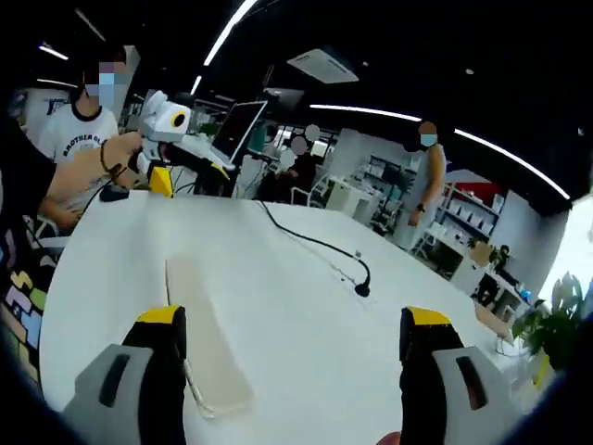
| viewer distance to the spot at [238, 148] | 58.4 centimetres. |
| the case at [206, 341] camera distance | 18.9 centimetres. |
| estimated depth of the spot at [346, 76] | 242.1 centimetres. |
| line length the spot at [346, 76] to the case at [206, 341] | 347.0 centimetres. |
| the spot at [157, 140] depth value | 23.8 centimetres. |
| deeper object, the spot at [192, 356] vs the spot at [283, 107] | The spot at [283, 107]. |
| the spot at [438, 215] depth value | 364.3 centimetres. |
| the spot at [360, 167] distance from viewpoint | 523.5 centimetres. |
